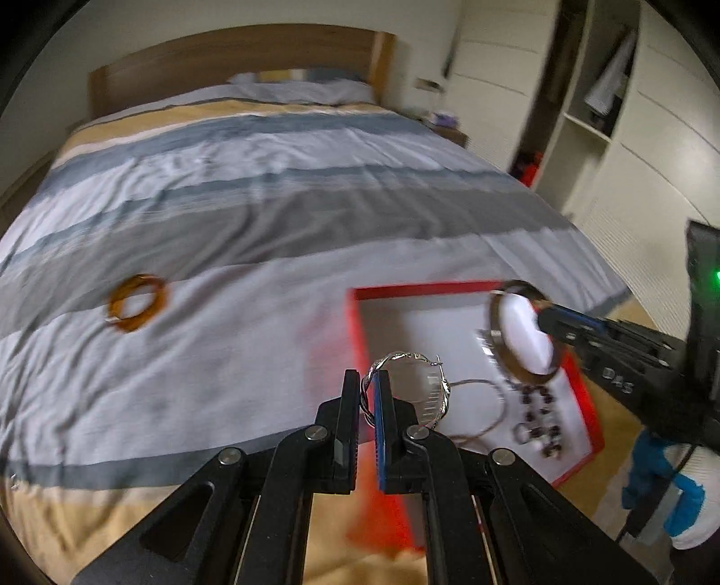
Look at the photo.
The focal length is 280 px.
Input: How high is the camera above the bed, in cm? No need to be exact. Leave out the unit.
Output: 20
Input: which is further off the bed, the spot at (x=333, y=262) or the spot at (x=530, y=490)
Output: spot at (x=530, y=490)
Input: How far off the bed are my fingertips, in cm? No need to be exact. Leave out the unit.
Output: 8
